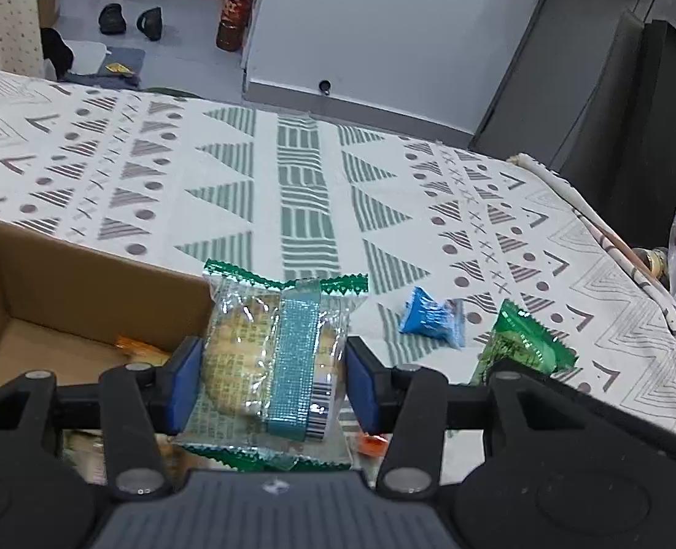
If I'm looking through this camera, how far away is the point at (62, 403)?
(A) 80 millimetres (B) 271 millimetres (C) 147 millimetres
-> (A) 80 millimetres
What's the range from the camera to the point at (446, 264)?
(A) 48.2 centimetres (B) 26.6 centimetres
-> (A) 48.2 centimetres
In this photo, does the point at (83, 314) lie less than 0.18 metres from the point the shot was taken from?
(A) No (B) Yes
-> (A) No
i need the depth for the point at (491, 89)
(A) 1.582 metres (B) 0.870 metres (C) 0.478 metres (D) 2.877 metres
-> (A) 1.582 metres
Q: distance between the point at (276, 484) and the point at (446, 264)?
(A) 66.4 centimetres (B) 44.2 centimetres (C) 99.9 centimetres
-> (B) 44.2 centimetres
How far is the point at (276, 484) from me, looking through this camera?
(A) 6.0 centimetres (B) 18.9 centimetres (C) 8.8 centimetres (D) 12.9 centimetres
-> (A) 6.0 centimetres
